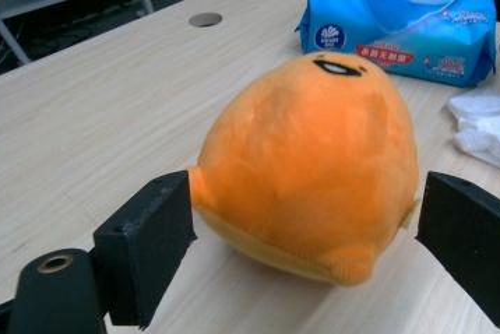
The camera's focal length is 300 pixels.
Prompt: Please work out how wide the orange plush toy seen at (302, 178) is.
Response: Around 4.3 inches across.

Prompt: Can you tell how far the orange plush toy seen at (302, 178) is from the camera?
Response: It's roughly 5.4 inches from the lens.

